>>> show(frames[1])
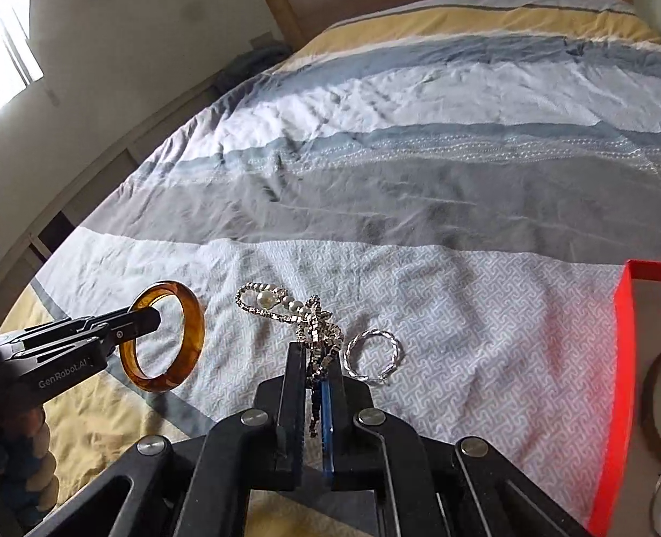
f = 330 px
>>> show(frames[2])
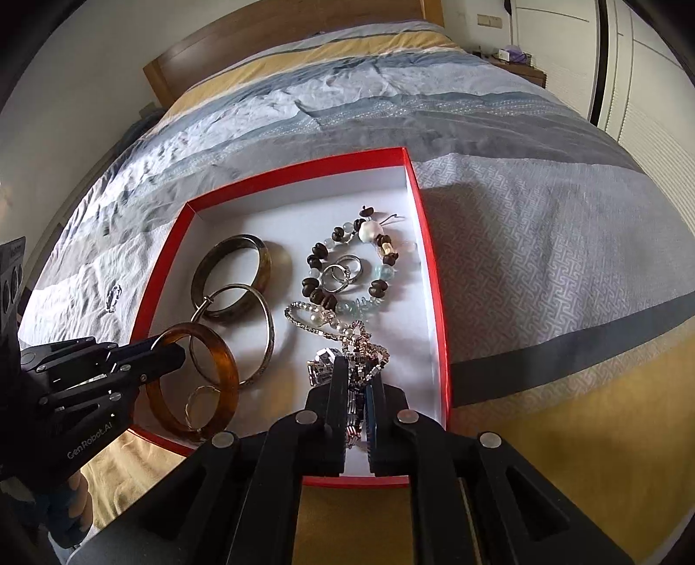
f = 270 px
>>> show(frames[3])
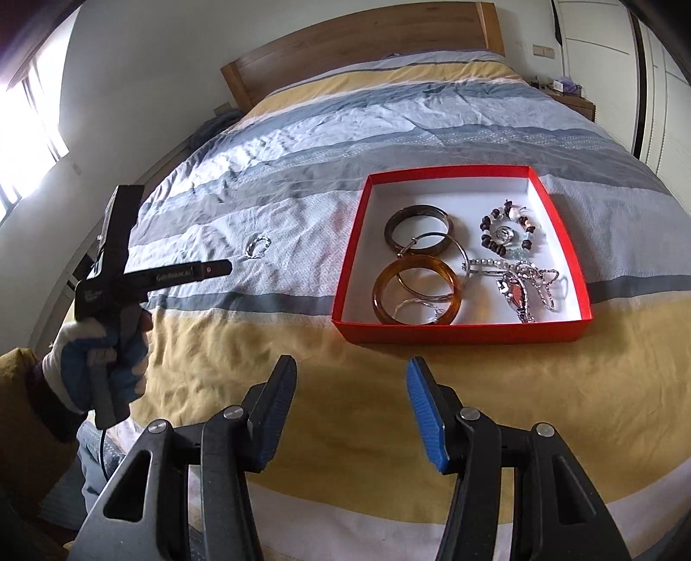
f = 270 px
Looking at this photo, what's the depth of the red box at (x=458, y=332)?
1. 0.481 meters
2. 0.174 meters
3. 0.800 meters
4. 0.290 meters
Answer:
2. 0.174 meters
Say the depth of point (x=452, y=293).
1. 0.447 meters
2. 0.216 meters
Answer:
2. 0.216 meters
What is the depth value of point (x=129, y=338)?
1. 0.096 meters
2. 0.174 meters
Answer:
2. 0.174 meters
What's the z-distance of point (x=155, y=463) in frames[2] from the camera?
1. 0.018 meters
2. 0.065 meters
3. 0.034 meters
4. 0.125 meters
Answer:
4. 0.125 meters
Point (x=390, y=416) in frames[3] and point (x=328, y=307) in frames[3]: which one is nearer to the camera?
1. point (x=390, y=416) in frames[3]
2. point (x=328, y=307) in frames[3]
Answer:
1. point (x=390, y=416) in frames[3]
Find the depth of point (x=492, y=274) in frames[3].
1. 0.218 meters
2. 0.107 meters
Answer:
1. 0.218 meters
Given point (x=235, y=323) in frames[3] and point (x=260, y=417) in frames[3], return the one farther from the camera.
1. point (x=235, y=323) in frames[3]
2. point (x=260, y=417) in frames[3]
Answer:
1. point (x=235, y=323) in frames[3]
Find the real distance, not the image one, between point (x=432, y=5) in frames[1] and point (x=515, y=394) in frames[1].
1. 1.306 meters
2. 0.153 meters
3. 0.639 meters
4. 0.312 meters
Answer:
1. 1.306 meters
